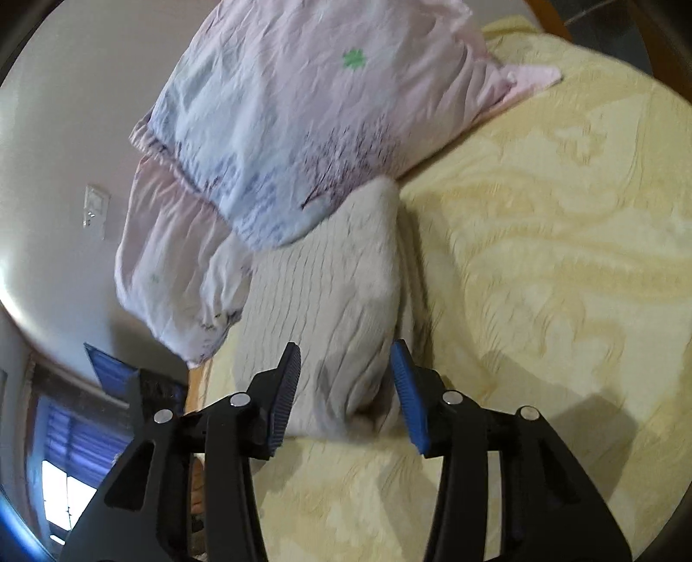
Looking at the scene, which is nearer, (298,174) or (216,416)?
(216,416)

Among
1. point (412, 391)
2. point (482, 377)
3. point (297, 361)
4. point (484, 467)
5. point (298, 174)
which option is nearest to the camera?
point (484, 467)

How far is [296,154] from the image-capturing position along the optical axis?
0.855 feet

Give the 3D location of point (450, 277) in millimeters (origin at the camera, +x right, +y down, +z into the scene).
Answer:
(77, -2, 185)

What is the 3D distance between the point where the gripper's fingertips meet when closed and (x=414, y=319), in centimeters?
6.8

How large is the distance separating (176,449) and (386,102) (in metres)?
0.280

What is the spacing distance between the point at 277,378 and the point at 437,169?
242 mm

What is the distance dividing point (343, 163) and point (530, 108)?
0.206 m

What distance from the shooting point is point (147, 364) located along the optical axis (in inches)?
39.17

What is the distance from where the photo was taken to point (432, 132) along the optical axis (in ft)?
0.735

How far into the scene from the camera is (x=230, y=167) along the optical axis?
30.2 centimetres

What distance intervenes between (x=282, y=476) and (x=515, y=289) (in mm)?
290

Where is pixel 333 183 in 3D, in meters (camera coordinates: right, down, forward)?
(-0.014, -0.107, 0.278)

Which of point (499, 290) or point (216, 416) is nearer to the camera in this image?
point (216, 416)

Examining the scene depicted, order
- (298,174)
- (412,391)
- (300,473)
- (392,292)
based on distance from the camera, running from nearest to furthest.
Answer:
(412,391) < (392,292) < (300,473) < (298,174)

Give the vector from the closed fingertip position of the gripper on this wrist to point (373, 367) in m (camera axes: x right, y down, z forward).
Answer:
(0.016, 0.015, 0.022)

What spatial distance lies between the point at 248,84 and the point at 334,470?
0.394m

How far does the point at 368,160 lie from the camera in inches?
9.96

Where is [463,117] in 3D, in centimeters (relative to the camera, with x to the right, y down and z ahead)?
(11.9, -16.4, 21.2)

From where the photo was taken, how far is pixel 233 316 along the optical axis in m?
0.537

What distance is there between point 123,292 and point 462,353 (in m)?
0.708

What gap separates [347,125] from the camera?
22.9 centimetres

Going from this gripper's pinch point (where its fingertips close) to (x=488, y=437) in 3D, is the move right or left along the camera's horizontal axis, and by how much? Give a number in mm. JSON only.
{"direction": "right", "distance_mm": 43}

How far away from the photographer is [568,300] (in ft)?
0.367

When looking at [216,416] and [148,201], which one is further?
[148,201]

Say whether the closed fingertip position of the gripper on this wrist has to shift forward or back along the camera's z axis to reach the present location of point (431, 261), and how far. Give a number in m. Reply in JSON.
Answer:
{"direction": "forward", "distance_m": 0.076}

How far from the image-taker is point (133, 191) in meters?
0.349
